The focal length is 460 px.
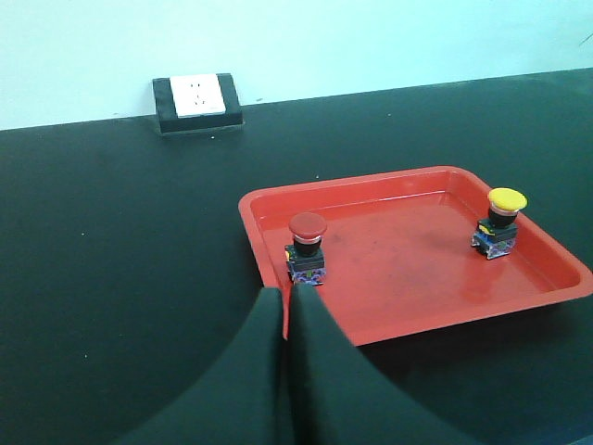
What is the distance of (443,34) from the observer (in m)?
0.980

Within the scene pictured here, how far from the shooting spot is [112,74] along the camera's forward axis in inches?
31.90

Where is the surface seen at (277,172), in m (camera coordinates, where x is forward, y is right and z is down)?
(0.697, -0.017, -0.046)

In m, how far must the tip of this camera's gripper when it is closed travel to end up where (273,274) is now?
0.340

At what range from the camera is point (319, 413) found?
0.067m

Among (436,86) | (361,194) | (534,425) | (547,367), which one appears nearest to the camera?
(534,425)

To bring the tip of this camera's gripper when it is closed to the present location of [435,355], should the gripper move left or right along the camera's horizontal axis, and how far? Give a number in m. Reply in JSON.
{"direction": "right", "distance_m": 0.133}

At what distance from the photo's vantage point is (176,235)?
562mm

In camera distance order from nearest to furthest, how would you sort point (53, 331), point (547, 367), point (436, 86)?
point (547, 367) < point (53, 331) < point (436, 86)

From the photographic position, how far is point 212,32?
826 millimetres

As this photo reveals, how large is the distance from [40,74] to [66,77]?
39 millimetres

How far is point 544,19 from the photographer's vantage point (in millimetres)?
1049

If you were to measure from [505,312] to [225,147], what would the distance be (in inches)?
19.53

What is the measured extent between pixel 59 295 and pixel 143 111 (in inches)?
18.49

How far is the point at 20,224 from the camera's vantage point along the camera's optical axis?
0.578m

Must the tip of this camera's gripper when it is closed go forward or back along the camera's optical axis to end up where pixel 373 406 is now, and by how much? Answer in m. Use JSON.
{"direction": "back", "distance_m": 0.053}

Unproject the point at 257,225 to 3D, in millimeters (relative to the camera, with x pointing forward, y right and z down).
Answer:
(535, -37, 26)

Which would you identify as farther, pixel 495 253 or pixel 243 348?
pixel 495 253

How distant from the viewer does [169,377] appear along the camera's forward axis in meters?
0.397

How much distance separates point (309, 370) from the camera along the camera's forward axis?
80 mm

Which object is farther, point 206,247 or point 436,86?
point 436,86

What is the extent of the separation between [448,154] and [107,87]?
601 millimetres

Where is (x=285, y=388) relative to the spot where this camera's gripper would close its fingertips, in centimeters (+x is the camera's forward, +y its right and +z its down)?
(26.7, -0.3, 12.6)

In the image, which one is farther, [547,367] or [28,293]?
[28,293]

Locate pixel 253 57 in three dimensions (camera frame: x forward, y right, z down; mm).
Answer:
(873, -67, -279)

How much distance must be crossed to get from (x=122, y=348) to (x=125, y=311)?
0.046 meters

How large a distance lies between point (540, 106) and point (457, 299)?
643mm
